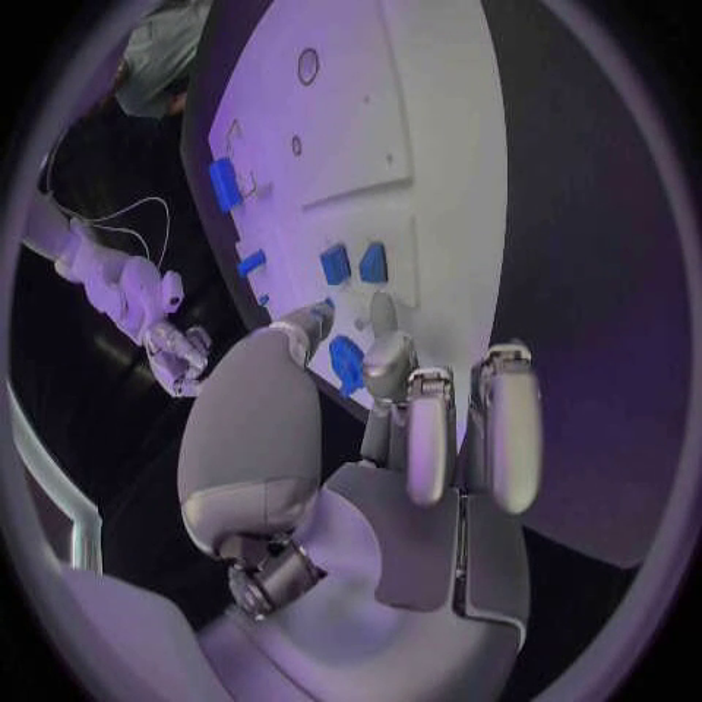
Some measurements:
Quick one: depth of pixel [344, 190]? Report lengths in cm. ~11.8 cm
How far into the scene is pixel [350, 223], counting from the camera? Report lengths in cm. ~13.2 cm
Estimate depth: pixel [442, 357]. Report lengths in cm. ~14.6 cm
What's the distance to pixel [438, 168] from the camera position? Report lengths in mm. ~82 mm
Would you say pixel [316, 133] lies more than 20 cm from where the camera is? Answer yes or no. no
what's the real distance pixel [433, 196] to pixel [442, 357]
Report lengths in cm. ~9.3 cm
